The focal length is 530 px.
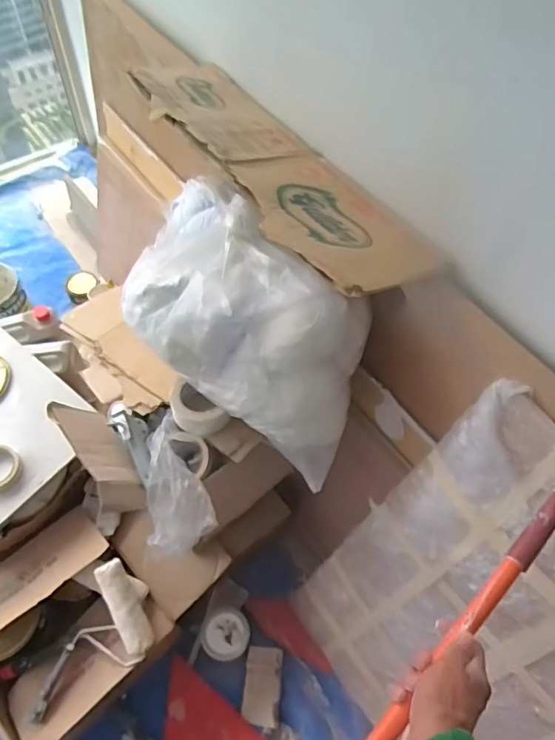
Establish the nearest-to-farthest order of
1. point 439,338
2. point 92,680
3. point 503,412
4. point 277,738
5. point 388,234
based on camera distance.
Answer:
point 503,412 → point 388,234 → point 439,338 → point 92,680 → point 277,738

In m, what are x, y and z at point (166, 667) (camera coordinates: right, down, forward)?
(-0.253, 0.679, 1.222)

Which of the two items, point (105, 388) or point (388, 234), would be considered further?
point (105, 388)

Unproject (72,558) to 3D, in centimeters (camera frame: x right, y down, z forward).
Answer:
(-42.8, 39.3, 111.5)

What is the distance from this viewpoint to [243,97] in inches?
41.09

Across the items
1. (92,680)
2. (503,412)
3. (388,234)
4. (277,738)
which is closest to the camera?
(503,412)

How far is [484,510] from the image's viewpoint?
2.659ft

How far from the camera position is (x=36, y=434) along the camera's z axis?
1122 mm

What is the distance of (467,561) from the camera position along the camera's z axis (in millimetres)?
856

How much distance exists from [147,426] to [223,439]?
0.543ft

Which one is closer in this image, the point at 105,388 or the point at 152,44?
the point at 105,388

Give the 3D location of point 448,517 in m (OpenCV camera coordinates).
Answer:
(0.275, 0.237, 0.858)

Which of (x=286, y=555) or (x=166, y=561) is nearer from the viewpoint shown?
(x=166, y=561)

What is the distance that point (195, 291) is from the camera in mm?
826

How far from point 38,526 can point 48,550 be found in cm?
5.8

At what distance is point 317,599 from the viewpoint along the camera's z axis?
1.218 meters

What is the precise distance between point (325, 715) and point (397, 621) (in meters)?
0.393

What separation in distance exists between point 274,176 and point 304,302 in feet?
0.743

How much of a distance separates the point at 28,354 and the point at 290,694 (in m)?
0.987

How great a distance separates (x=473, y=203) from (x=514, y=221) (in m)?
0.077

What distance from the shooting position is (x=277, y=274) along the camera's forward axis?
0.829 m

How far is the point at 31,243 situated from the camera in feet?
6.348

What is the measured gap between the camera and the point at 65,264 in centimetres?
191.4
